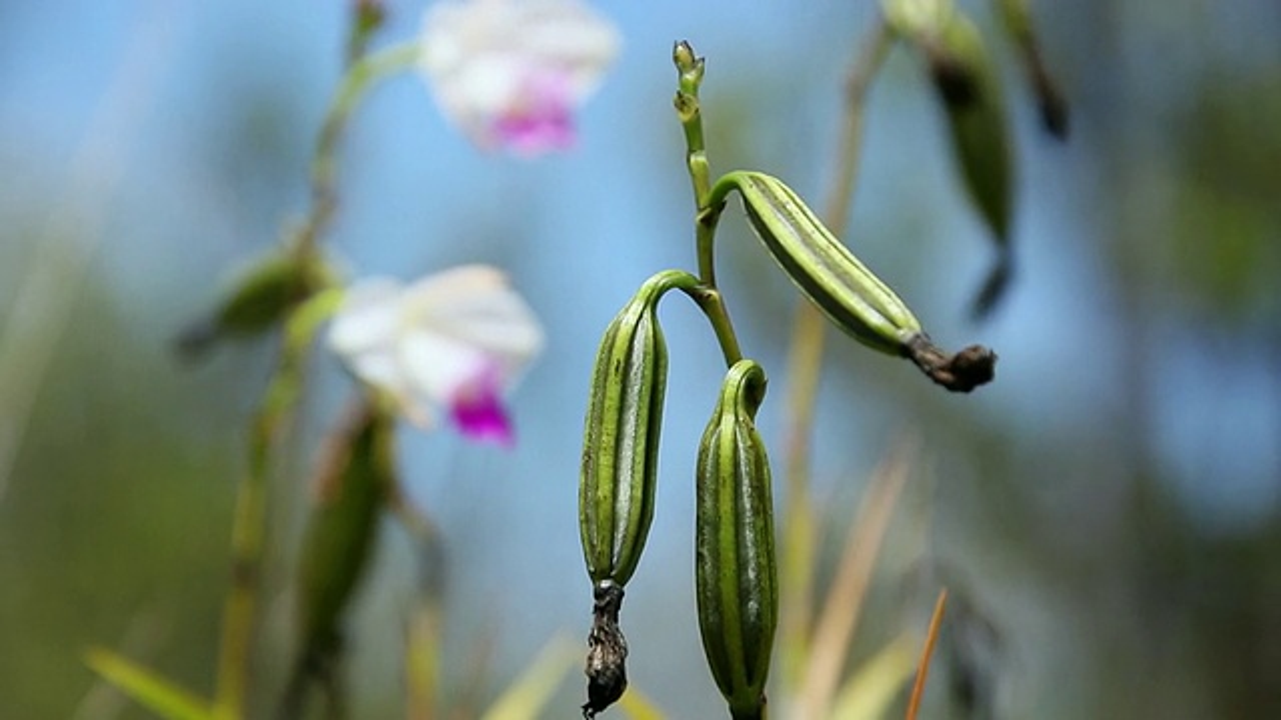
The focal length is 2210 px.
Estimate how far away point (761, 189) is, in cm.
34.5
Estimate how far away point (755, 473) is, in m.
0.335
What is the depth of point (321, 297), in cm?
52.6
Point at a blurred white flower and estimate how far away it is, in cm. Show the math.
Pixel: (441, 345)
Edges: (335, 317), (523, 367)
Apparent span = sqrt((523 - 335)**2 + (367 - 317)**2) = 195 px
Real span ~ 4.7 cm
Distance from the camera = focal length * real span / apparent span = 2210 * 4.7 / 195 = 53.3 cm
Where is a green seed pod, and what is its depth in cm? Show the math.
Pixel: (623, 439)
Edges: (599, 583), (651, 279)
Apparent span = sqrt((651 - 599)**2 + (583 - 279)**2) = 308 px
Real span ~ 4.7 cm
Distance from the camera = focal length * real span / apparent span = 2210 * 4.7 / 308 = 33.7 cm
